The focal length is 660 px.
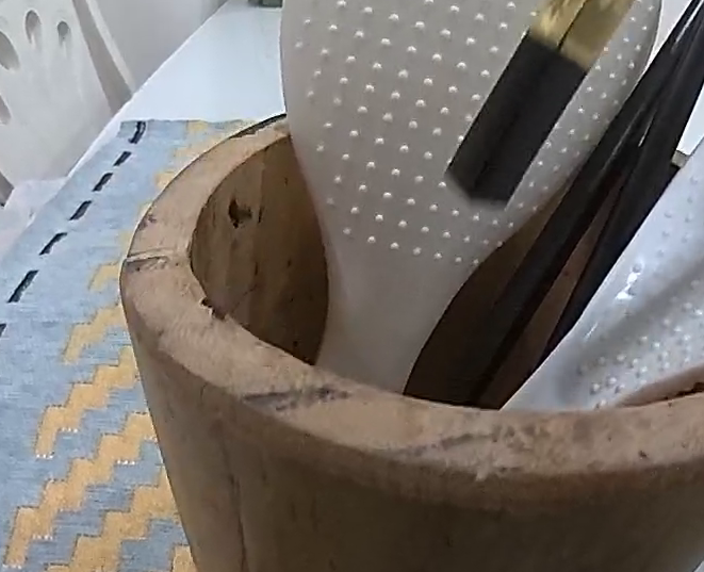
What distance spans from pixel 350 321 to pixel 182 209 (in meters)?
0.034

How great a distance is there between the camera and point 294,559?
0.064 meters

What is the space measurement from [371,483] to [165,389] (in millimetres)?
25

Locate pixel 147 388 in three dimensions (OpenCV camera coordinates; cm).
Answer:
(-2.3, 1.1, 7.2)

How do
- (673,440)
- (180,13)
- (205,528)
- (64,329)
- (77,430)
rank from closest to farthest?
(673,440) → (205,528) → (77,430) → (64,329) → (180,13)

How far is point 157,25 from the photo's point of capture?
2.530 ft

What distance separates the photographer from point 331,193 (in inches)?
3.79

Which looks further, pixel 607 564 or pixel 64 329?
pixel 64 329

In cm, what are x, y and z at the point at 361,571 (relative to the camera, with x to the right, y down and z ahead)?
(0.1, 2.8, 6.0)

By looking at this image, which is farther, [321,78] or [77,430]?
[77,430]

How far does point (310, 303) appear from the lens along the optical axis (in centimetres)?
12.2

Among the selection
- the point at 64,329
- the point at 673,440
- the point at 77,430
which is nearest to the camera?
the point at 673,440

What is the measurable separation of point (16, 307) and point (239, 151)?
7.68 inches

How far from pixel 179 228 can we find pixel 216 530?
1.48 inches

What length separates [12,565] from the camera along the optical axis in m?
0.160

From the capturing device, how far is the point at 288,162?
10.7cm

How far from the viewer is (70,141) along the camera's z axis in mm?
565

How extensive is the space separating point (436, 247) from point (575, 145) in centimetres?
2.5

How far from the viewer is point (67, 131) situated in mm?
564

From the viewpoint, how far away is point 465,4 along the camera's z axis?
0.079m

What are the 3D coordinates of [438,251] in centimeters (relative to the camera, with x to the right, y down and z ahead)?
(1.2, -0.5, 9.5)

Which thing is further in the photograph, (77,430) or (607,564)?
(77,430)

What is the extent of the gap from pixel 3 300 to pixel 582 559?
264 millimetres
